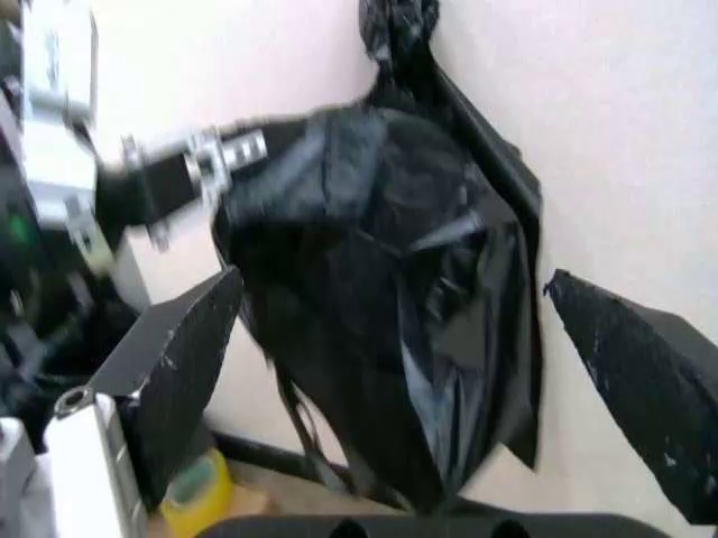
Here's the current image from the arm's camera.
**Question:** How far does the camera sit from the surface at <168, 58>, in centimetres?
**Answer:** 53.5 centimetres

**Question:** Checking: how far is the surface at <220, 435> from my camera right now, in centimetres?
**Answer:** 83.9 centimetres

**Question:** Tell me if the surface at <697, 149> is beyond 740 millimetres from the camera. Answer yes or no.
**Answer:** No

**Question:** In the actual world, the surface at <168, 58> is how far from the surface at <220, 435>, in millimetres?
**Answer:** 603 millimetres

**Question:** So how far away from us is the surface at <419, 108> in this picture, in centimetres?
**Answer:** 37.0 centimetres

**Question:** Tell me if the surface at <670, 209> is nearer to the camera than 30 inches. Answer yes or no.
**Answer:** Yes

